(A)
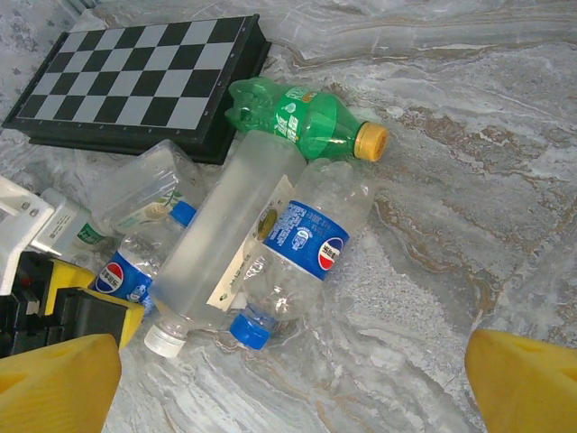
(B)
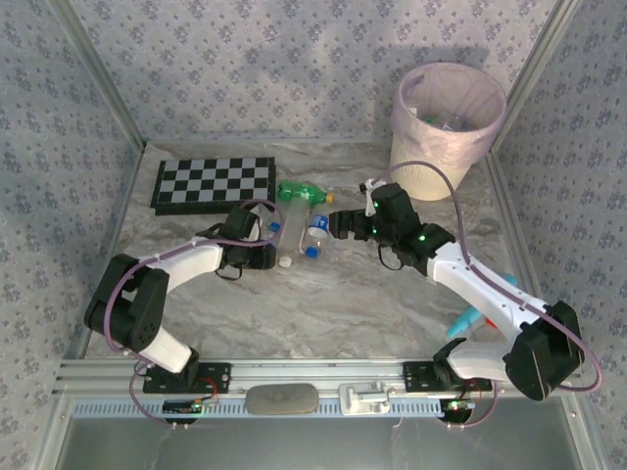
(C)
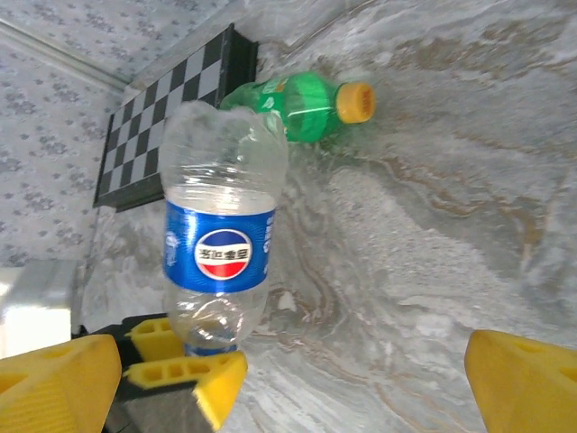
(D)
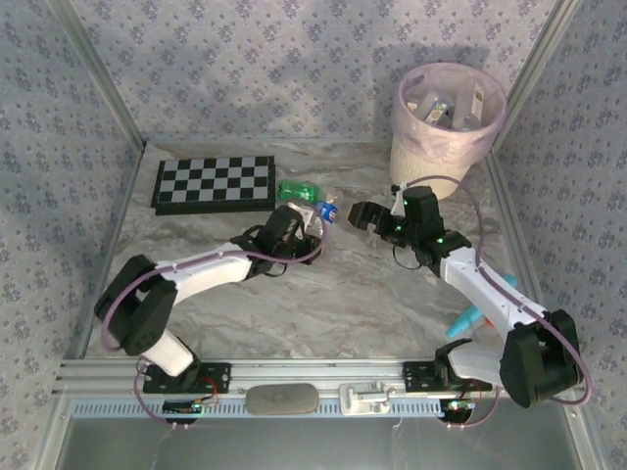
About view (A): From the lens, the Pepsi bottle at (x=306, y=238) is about 25.7 cm away.
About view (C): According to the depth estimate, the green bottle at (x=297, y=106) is 29.0 cm from the camera.
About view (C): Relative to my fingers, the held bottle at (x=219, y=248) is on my left.
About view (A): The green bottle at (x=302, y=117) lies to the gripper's right.
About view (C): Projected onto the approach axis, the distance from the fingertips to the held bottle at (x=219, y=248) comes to 7.6 cm.
